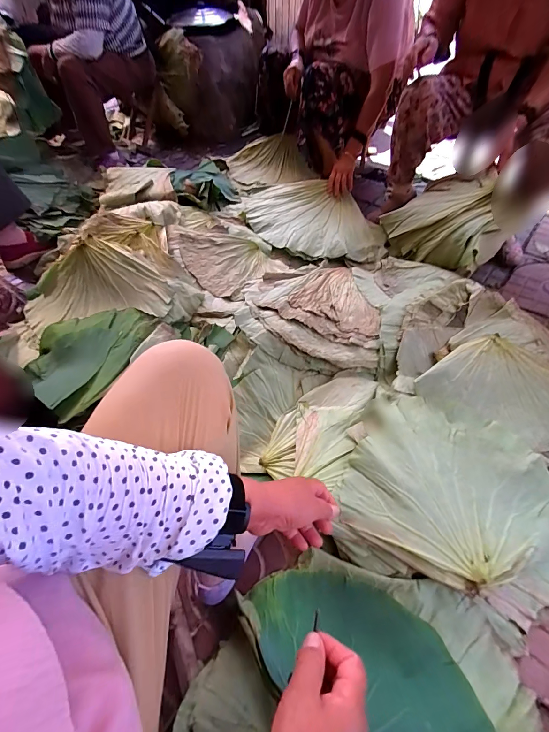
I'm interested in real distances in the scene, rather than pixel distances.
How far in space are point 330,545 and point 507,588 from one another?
32.5 cm

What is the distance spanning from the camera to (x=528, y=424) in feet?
2.56

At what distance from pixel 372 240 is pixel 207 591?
1.22 metres

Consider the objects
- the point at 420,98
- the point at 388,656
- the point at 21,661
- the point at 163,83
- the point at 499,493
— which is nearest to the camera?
the point at 21,661

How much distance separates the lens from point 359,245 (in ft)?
4.13

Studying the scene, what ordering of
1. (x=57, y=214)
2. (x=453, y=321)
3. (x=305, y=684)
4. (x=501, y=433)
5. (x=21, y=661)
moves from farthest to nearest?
(x=57, y=214)
(x=453, y=321)
(x=501, y=433)
(x=305, y=684)
(x=21, y=661)

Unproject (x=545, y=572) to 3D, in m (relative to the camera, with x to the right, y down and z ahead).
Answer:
(0.506, 0.385, 0.632)

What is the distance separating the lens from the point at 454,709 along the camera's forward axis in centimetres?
51.2

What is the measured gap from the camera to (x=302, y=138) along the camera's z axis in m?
1.45

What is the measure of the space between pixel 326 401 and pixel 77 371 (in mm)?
669

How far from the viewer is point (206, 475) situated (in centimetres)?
35.0

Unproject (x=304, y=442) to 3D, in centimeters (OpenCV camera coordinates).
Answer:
(6.6, 16.7, 73.7)

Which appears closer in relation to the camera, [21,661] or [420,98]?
[21,661]

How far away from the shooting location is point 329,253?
119.5 cm

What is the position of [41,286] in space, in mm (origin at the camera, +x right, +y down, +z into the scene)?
(-773, -262, 1123)

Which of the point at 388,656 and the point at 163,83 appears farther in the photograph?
the point at 163,83

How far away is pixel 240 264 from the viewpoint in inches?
45.40

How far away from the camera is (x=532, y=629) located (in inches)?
24.09

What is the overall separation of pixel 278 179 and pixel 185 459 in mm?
1612

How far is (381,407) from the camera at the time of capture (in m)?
0.77

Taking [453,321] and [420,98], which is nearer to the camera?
[453,321]

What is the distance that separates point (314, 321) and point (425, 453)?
1.373 ft

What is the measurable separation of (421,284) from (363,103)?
909 mm
